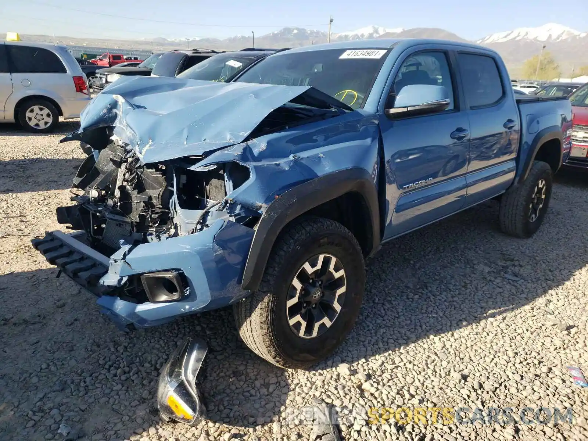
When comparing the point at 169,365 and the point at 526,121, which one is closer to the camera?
the point at 169,365

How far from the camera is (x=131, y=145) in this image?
2.68 metres

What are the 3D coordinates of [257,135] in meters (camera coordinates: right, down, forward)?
(-0.19, -0.45, 2.47)

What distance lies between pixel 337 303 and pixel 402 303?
3.16ft

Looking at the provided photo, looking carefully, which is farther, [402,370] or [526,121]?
[526,121]

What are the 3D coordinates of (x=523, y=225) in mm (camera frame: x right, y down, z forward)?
(2376, 55, 4777)

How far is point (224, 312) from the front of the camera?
3211 millimetres

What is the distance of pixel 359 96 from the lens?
306 centimetres

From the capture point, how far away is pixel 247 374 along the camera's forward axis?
2.64 metres

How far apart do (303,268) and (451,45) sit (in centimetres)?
250

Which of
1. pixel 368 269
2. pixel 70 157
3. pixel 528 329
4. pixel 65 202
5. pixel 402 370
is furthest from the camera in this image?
pixel 70 157

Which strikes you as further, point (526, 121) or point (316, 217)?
point (526, 121)

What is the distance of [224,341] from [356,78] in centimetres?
197

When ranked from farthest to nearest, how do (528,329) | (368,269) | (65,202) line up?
1. (65,202)
2. (368,269)
3. (528,329)

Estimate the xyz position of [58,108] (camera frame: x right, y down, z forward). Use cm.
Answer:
(-500, -238, 982)

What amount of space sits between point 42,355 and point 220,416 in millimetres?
1180

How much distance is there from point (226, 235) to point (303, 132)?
77 centimetres

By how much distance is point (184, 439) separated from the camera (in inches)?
85.8

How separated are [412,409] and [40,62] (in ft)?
33.0

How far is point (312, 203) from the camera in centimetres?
240

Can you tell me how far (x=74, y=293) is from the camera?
3.34 meters

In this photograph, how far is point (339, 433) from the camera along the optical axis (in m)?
2.26

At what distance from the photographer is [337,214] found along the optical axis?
2939 millimetres
